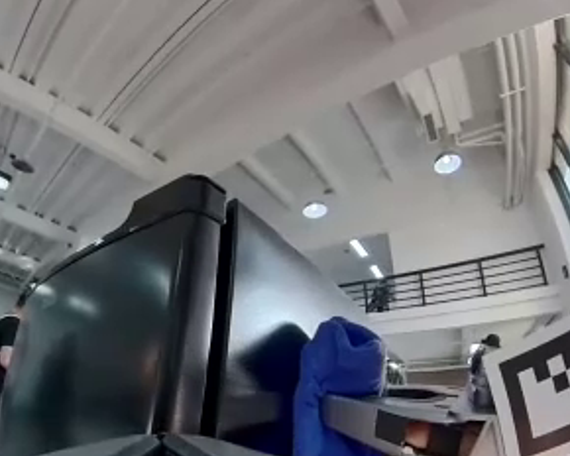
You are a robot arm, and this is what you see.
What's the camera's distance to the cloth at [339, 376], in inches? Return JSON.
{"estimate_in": 8.6}

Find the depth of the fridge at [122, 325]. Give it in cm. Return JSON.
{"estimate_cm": 16.6}

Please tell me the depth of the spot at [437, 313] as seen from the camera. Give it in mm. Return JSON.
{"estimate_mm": 5253}

